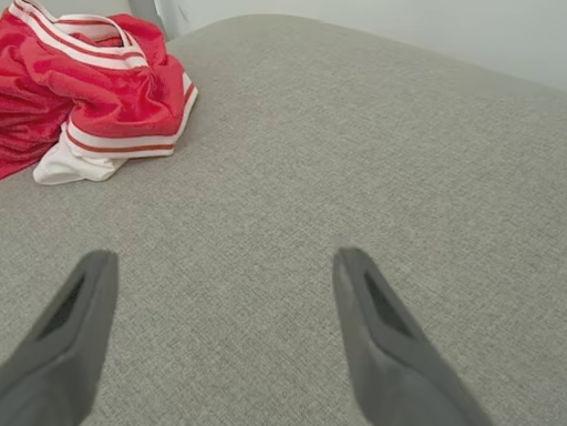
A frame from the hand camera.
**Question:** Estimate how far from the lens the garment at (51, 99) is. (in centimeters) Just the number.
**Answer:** 33.9

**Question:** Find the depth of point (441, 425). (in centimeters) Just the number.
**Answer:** 7.3

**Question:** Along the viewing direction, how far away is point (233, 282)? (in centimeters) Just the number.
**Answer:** 24.7

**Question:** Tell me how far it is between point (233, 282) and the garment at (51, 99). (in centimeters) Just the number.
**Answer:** 18.9

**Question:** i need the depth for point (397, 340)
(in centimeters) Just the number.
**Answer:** 8.6

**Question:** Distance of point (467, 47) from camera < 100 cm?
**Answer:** yes

